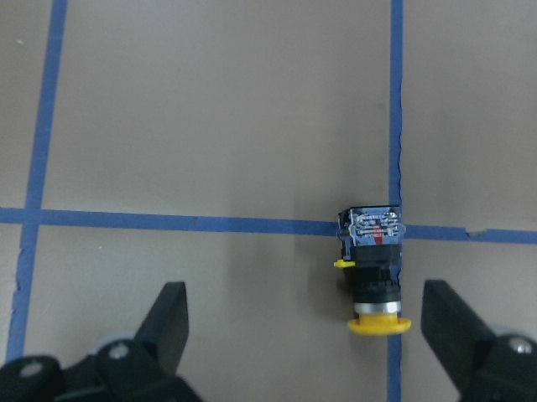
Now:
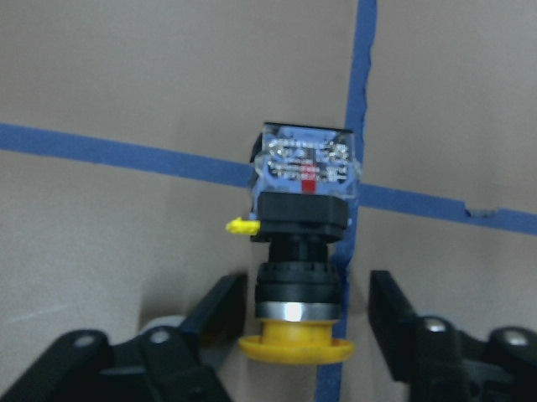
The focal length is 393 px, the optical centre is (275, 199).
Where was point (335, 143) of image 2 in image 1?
[389, 213]
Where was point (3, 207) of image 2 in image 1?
[209, 264]
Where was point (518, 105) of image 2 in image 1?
[496, 160]
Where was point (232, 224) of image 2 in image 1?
[338, 263]
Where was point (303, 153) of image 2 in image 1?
[373, 222]
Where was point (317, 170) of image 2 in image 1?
[382, 230]
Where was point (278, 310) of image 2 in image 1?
[368, 307]
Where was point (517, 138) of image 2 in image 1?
[497, 182]
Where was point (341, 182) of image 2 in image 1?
[395, 236]
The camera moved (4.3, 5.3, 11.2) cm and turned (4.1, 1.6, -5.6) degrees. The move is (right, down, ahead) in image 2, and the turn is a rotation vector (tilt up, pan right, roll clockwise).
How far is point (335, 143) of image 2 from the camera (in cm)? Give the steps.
Same point in image 1: (389, 213)
Lens distortion: small
With the camera's turn undone = (389, 213) rotated by (-4.1, -1.6, 5.6) degrees = (375, 252)
Parallax in y = 252 - 143 = 109 px
Pixels from centre = 252 - 199 = 53 px
Depth = (focal length * move down - pixels from centre * move ahead) / parallax = (393 * 5.3 - 53 * 11.2) / 109 = (2082.9 - 593.6) / 109 = 1489.3 / 109 = 13.7 cm
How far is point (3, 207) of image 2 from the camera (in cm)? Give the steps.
Same point in image 1: (209, 264)
Lens distortion: small
With the camera's turn undone = (209, 264) rotated by (-4.1, -1.6, 5.6) degrees = (189, 286)
Parallax in x = 189 - 3 = 186 px
Pixels from centre = 189 - 275 = -86 px
Depth = (focal length * move right - pixels from centre * move ahead) / parallax = (393 * 4.3 - (-86) * 11.2) / 186 = (1689.9 - (-963.2)) / 186 = 2653.1 / 186 = 14.3 cm
